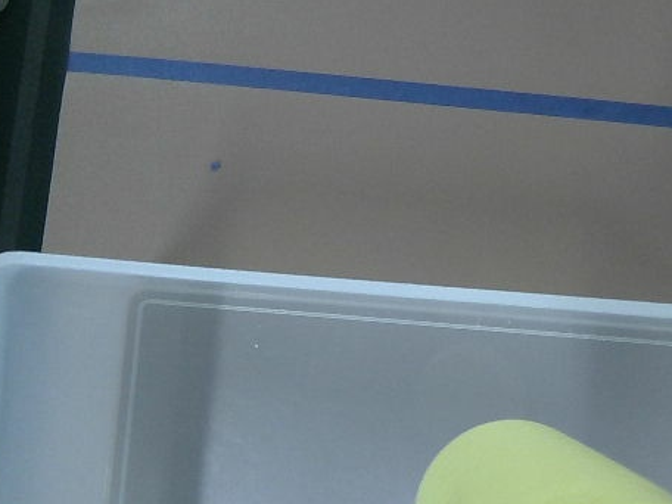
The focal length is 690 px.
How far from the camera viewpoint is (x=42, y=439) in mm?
321

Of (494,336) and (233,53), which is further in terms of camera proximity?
(233,53)

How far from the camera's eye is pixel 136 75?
0.340m

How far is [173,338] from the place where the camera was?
1.078 feet

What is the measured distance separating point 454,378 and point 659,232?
11.6 centimetres

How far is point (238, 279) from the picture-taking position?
0.732 ft

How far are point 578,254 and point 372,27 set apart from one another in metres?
0.145

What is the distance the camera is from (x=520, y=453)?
0.186 m

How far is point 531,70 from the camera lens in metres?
0.318

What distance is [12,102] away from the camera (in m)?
1.206

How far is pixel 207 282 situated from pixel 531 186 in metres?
0.165

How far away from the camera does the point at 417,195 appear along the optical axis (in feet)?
1.051

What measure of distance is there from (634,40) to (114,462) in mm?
313

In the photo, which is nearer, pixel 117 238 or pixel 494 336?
pixel 494 336

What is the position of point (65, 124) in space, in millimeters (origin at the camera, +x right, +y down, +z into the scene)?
(-131, -62, 342)

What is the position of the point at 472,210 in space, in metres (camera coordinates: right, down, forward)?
(0.064, -0.020, 0.317)

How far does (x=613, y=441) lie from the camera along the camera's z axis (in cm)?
30.2

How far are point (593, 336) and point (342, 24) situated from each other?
18.8 centimetres

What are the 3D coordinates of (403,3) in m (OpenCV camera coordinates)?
(0.032, -0.118, 0.327)

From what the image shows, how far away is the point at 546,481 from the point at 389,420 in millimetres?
152
